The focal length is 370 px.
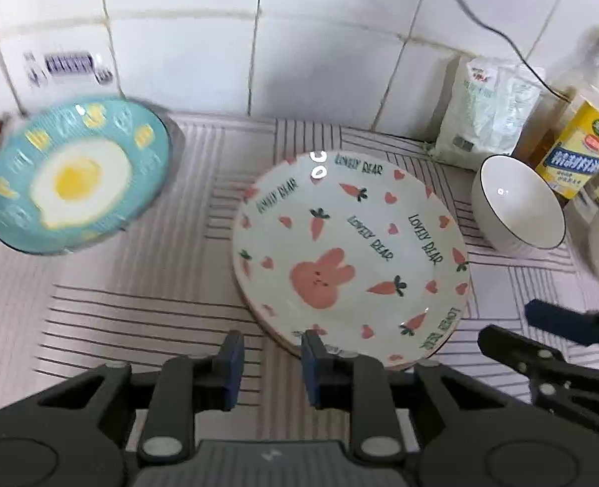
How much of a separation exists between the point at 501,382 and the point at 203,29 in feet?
1.439

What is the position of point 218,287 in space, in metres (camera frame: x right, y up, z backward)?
(-0.065, -0.035, -0.292)

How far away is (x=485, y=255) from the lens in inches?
14.20

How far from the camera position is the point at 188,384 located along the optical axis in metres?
0.083

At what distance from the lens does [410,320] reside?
11.39 inches

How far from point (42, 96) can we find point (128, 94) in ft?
0.395

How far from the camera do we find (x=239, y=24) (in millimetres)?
320

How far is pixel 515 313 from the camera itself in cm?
32.8

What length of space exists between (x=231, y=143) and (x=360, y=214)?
15.8cm

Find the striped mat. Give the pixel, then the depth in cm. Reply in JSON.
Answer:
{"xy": [145, 313], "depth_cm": 26.9}

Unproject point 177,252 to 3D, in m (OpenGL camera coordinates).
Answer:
(-0.102, -0.007, -0.303)

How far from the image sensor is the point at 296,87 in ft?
1.275

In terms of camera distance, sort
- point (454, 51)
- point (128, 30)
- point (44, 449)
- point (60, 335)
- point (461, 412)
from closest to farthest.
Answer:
point (44, 449) → point (461, 412) → point (60, 335) → point (128, 30) → point (454, 51)

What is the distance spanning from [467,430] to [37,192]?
0.392m

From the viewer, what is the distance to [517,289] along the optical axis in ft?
1.129

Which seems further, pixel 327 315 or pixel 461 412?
pixel 327 315

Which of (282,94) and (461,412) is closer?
(461,412)

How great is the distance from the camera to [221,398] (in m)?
0.094
